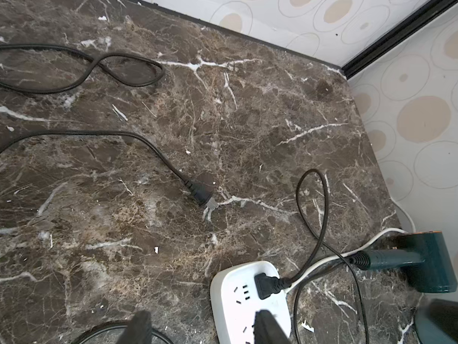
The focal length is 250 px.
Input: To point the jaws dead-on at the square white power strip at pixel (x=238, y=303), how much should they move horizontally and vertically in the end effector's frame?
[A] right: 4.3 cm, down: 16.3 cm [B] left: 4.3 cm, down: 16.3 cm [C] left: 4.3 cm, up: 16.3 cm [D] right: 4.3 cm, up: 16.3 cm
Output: [A] right: 4.3 cm, down: 16.3 cm
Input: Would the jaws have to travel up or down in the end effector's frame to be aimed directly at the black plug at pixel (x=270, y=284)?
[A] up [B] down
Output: [B] down
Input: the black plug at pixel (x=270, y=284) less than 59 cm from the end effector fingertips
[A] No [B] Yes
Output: [B] Yes
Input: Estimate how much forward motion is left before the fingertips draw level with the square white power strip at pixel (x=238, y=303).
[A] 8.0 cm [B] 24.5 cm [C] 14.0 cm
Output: [C] 14.0 cm
